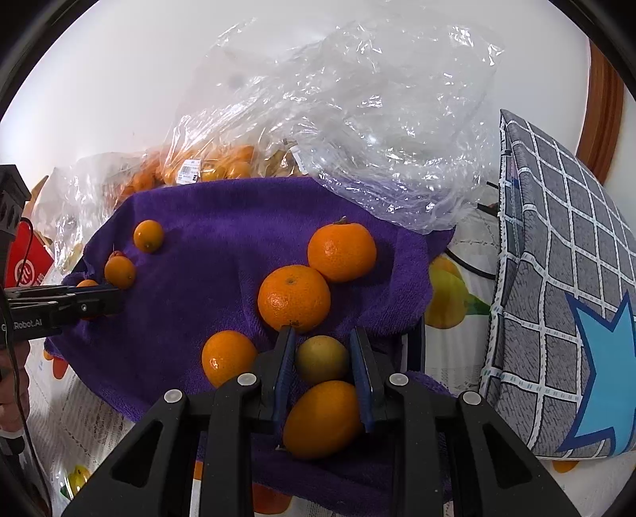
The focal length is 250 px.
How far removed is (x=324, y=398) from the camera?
9.2 centimetres

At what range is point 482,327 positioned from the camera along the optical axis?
13.7cm

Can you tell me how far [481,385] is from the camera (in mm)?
100

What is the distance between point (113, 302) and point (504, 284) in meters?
0.28

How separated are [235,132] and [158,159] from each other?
175mm

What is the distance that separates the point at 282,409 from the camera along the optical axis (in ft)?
0.23

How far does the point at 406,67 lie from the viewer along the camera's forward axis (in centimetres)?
12.9

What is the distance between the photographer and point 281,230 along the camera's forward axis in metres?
0.20

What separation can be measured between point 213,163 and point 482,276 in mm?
311

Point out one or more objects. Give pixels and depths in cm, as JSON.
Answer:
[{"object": "purple towel", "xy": [223, 239], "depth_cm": 20.6}, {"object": "orange", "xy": [323, 418], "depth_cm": 8.4}, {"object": "yellow-green fruit", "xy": [322, 359], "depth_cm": 10.8}]

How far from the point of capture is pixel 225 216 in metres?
0.23

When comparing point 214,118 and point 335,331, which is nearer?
point 335,331

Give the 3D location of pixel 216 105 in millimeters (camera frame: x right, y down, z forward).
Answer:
(-150, -234, 264)

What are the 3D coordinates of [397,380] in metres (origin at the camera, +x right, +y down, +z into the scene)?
(0.026, 0.038, 0.075)

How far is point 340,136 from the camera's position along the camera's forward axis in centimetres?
20.0

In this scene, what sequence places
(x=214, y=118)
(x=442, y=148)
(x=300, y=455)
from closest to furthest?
(x=300, y=455) → (x=442, y=148) → (x=214, y=118)

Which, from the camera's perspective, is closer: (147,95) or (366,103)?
(366,103)

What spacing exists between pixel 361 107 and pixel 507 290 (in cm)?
19.6
